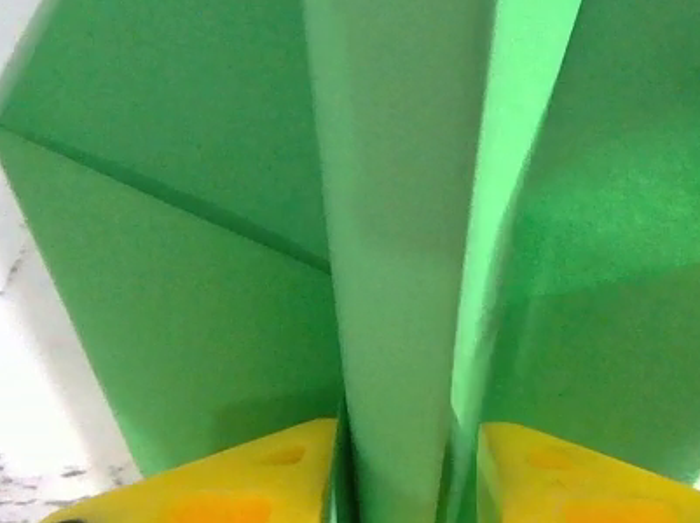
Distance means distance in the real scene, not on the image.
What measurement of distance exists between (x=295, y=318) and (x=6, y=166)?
0.042m

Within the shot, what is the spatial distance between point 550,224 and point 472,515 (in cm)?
4.7

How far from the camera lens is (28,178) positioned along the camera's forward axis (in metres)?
0.092

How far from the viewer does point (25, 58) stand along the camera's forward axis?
0.089 metres

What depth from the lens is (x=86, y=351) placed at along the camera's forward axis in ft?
0.317

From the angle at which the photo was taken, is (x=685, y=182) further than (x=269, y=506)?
Yes

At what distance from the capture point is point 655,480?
0.070 metres

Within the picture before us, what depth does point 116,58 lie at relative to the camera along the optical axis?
9.0 cm

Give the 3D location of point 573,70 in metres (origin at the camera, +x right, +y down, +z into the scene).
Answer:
(0.032, -0.028, 0.096)

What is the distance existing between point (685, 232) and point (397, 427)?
56 millimetres

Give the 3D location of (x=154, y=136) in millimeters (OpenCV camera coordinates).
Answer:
(-26, -17, 92)

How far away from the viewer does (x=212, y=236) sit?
3.75 inches

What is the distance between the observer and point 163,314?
9.7cm

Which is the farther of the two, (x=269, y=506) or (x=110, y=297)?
(x=110, y=297)

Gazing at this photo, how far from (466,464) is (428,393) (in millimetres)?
30

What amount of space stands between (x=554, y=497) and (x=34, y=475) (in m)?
0.073

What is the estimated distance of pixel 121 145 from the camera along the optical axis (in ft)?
0.302

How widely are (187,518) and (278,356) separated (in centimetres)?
3.1

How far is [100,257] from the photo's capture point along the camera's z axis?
0.310 feet

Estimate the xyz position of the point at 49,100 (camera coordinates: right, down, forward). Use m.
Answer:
(-0.038, -0.021, 0.090)

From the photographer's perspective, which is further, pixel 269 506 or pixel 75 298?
pixel 75 298
